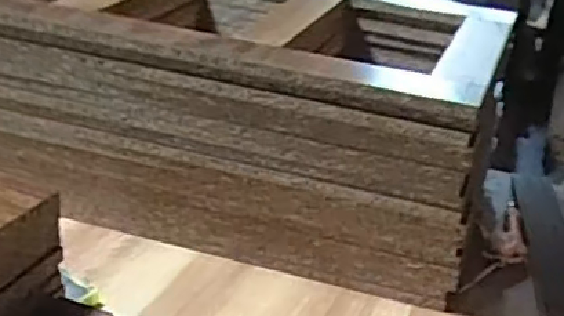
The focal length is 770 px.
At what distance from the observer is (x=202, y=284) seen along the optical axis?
0.921m

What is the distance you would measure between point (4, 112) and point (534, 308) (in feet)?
2.242

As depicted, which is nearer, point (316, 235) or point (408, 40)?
point (316, 235)

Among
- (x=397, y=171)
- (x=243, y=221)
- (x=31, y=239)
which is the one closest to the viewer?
(x=31, y=239)

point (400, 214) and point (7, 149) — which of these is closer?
point (400, 214)

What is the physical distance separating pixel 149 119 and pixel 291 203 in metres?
0.191

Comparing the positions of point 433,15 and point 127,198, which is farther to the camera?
point 433,15

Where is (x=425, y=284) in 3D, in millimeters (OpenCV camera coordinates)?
(165, 146, 879)

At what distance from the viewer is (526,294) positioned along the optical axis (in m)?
0.920

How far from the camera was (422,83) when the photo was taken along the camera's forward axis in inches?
31.51

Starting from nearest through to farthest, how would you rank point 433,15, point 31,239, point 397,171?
point 31,239 → point 397,171 → point 433,15

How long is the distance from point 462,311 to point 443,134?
231mm

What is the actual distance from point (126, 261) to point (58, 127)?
18.1 centimetres

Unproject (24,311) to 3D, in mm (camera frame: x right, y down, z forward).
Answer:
(-231, 138, 711)

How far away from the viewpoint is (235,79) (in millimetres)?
839

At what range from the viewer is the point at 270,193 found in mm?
894

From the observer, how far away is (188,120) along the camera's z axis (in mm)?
890

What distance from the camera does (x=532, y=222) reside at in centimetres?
106.9

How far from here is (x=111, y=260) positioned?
952mm

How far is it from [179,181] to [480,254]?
0.391 m

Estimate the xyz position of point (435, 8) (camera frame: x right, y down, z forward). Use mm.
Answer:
(216, -210, 1084)

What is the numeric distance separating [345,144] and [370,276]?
174 millimetres

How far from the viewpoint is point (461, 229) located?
32.74 inches
